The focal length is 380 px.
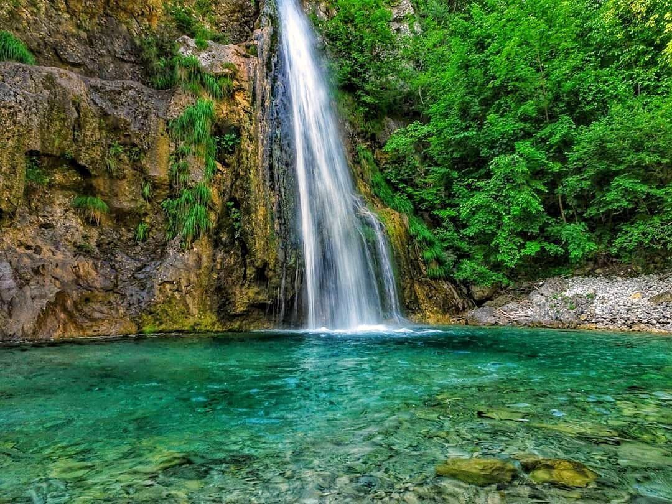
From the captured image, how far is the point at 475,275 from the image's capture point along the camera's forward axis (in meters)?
10.9

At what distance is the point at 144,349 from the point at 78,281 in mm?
2378

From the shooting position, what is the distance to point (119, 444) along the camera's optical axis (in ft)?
6.65

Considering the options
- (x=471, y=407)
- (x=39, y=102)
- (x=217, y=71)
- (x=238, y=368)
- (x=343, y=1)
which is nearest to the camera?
(x=471, y=407)

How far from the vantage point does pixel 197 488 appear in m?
1.58

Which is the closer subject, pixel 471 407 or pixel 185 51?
pixel 471 407

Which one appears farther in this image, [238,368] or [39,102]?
[39,102]

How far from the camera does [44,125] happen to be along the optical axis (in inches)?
257

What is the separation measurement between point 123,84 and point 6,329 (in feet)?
17.4

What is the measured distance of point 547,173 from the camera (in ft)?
36.1

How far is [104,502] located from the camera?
147 cm

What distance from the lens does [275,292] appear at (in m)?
7.97

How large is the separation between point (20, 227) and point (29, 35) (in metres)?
4.29

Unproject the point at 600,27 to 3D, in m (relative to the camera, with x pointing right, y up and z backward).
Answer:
(8.12, 6.89, -11.54)

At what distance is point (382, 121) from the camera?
14.0 m

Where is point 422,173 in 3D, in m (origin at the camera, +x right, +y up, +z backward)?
(3.04, 2.75, -13.14)

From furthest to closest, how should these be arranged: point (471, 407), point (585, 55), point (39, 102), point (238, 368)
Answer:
point (585, 55) > point (39, 102) > point (238, 368) > point (471, 407)

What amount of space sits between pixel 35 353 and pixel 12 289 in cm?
172

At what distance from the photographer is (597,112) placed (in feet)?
35.4

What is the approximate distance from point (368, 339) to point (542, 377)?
3091mm

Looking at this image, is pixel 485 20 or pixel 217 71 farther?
pixel 485 20

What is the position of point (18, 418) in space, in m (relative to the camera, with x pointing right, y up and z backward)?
(-2.02, -1.06, -2.39)

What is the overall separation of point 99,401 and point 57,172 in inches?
230
